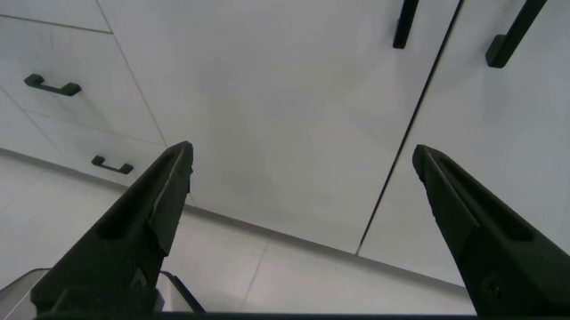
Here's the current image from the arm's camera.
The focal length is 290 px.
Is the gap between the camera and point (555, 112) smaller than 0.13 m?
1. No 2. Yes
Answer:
1
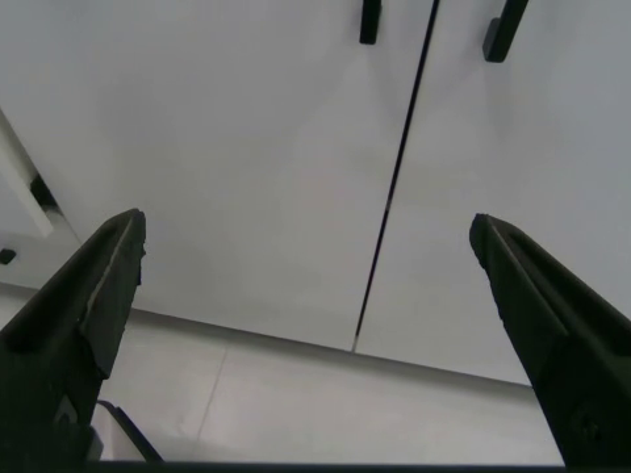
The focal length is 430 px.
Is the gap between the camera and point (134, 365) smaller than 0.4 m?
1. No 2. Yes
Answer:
1
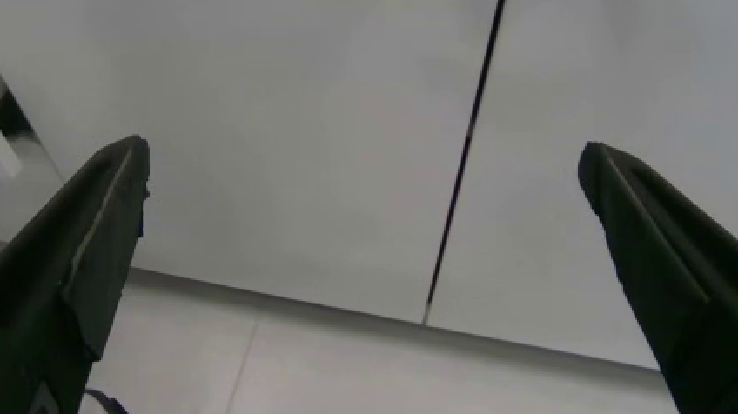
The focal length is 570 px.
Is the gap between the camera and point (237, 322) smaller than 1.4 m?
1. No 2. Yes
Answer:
2
